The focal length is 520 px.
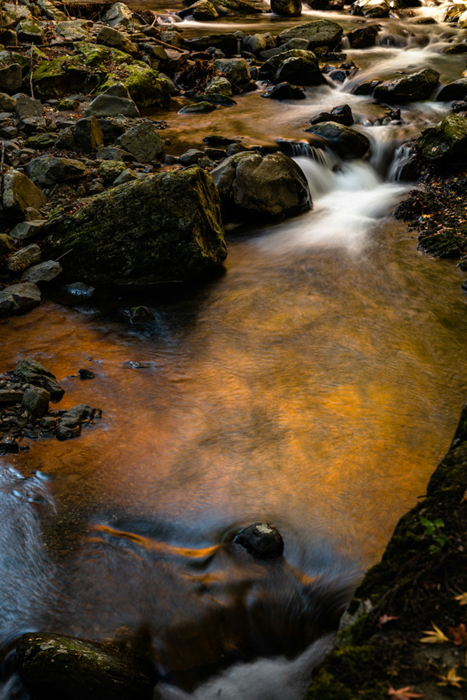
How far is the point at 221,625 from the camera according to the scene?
3.31 m

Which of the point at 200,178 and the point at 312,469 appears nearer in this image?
the point at 312,469

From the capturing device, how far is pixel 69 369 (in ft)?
18.5

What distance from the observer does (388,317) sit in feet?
21.4

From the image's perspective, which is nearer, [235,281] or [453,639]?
[453,639]

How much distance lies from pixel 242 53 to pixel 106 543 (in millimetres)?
17730

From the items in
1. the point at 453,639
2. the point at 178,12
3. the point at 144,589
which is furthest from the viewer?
the point at 178,12

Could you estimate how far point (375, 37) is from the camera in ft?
61.2

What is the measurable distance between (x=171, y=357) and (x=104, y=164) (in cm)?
466

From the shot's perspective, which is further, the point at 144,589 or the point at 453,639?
the point at 144,589

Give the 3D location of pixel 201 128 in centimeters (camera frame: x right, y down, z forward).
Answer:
(-75, -517, 1205)

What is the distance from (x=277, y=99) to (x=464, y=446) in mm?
13915

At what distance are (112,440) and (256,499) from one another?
4.81 feet

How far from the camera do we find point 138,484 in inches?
168

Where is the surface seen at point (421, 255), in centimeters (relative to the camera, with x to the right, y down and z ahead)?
(287, -144, 789)

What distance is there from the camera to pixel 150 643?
3219mm

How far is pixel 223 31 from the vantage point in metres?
18.9

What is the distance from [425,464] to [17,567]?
3255 millimetres

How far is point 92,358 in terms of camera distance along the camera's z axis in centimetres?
588

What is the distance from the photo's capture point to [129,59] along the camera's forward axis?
13.9 metres

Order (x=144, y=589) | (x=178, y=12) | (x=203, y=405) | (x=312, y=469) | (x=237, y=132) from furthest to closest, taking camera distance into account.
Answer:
(x=178, y=12) > (x=237, y=132) > (x=203, y=405) > (x=312, y=469) > (x=144, y=589)

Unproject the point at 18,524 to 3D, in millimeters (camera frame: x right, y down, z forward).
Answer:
(-1636, 1330, 3930)

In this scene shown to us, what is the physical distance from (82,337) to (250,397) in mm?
2365
